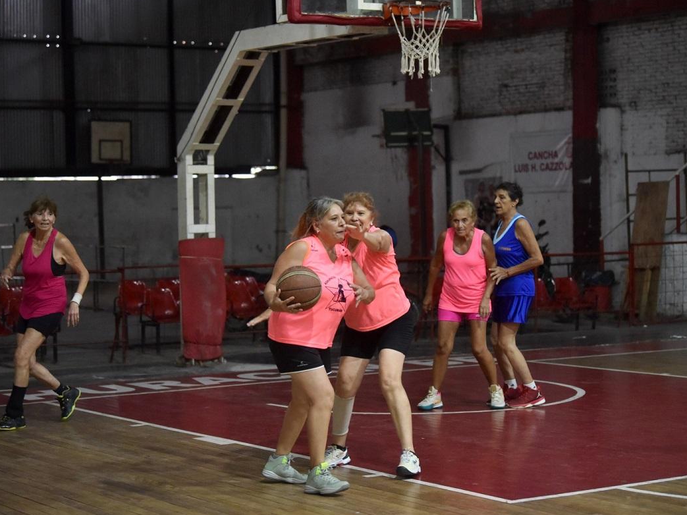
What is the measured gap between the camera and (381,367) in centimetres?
835

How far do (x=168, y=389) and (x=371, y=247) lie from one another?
5.54m

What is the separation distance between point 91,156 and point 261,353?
13306 mm

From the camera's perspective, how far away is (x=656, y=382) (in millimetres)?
13040

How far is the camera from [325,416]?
7.71 metres

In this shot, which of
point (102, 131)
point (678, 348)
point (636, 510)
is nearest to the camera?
point (636, 510)

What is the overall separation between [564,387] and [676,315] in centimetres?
978

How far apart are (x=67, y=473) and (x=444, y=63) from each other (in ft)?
65.0

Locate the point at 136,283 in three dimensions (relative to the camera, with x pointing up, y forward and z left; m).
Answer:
(-0.39, 17.87, 3.09)

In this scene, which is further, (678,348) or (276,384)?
(678,348)

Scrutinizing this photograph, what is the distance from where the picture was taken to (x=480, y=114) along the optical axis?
26402 millimetres

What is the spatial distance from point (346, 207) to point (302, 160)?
23553 mm

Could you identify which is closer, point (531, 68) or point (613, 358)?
point (613, 358)

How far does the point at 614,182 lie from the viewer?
77.6 feet

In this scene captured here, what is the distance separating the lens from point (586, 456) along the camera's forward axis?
29.4ft

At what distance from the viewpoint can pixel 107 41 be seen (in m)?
29.2

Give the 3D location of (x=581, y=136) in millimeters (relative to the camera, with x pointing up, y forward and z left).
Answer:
(2407, 23907, -4748)

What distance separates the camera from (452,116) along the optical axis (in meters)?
26.9

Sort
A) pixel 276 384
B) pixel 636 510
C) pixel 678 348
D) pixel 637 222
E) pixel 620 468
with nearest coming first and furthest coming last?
pixel 636 510 < pixel 620 468 < pixel 276 384 < pixel 678 348 < pixel 637 222

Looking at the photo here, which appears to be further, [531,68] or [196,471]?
[531,68]

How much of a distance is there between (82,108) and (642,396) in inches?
788

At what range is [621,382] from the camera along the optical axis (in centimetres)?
1305

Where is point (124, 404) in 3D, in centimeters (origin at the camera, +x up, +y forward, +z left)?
(-150, 1222, 224)
